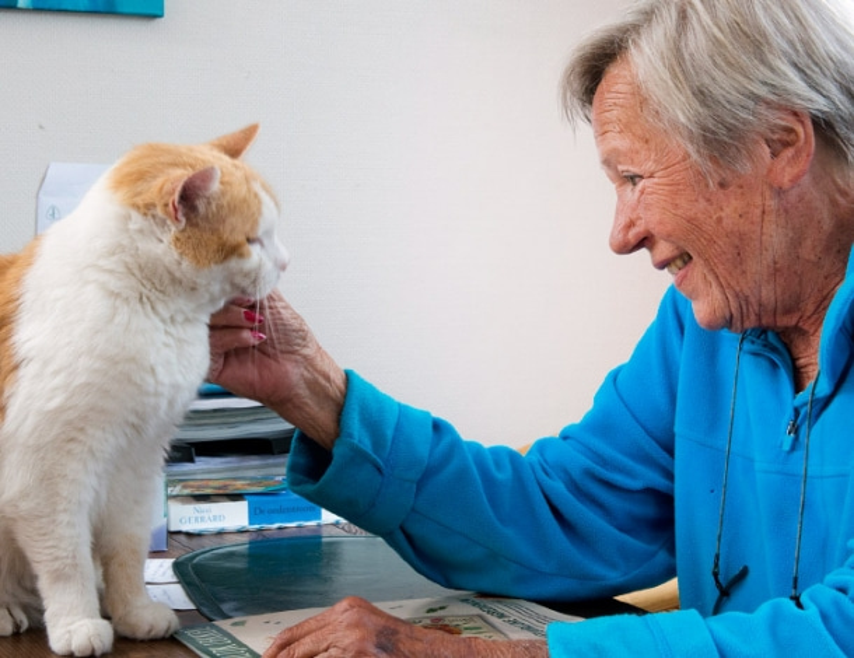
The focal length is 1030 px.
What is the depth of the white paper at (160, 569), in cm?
112.9
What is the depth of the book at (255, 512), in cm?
135.3
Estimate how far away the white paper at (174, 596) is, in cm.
102.9
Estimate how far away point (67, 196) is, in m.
1.44
